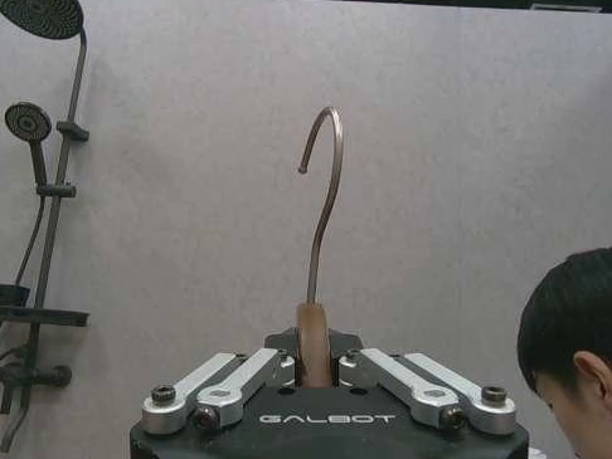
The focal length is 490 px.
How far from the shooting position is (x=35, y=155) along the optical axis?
1365 mm

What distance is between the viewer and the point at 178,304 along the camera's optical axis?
1.410 metres

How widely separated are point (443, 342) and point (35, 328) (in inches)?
44.82

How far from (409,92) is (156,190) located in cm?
83.9

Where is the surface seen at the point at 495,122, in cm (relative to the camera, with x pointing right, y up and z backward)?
(58.2, 32.9, -153.5)

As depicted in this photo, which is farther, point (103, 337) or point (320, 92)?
point (320, 92)

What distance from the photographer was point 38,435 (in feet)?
4.364

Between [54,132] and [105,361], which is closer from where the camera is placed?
[105,361]

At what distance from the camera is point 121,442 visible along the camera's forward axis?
1.333m

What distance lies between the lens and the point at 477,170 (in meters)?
1.503

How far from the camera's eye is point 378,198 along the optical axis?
4.862 feet

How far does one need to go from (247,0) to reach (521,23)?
88.3 cm

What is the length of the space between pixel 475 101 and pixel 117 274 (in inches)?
47.57

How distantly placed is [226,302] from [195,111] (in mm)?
603

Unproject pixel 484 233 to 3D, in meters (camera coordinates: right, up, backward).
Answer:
(0.522, -0.011, -1.465)

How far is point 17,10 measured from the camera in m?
1.221

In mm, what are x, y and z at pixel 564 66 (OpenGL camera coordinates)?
(814, 516, -1576)

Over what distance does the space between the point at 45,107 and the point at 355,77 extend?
38.81 inches

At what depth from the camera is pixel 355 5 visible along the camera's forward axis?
5.273ft

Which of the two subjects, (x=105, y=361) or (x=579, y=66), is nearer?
(x=105, y=361)

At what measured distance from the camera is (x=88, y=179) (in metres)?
1.480
